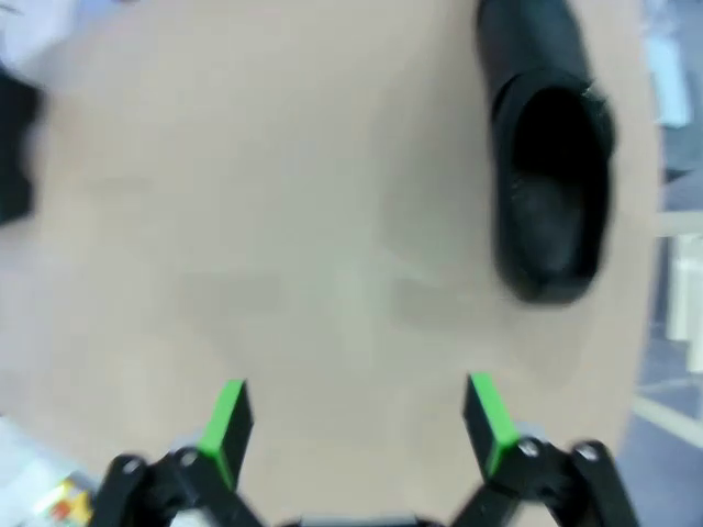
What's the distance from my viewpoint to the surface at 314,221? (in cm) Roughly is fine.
The surface at 314,221 sits about 31 cm away.
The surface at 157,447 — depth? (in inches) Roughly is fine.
I'd say 15 in.
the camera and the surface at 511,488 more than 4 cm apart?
Yes.
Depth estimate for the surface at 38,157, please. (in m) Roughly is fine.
0.38 m, roughly.
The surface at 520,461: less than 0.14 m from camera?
Yes.
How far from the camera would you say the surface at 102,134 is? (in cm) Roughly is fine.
Estimated at 35 cm.
